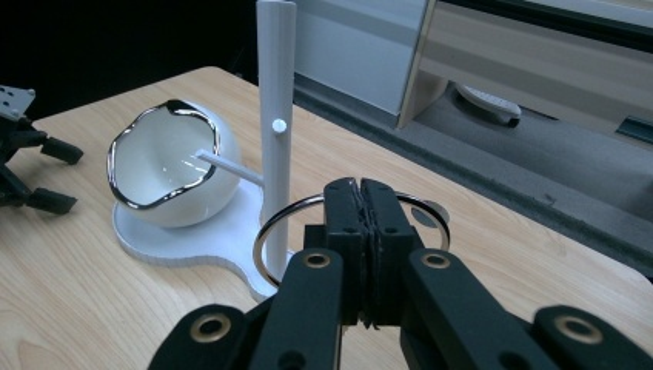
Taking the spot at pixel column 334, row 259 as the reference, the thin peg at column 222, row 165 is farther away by 0.16 m.
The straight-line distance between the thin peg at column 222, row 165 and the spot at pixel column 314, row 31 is 1.69 m.
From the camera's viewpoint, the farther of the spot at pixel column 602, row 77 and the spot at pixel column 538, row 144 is the spot at pixel column 538, row 144.
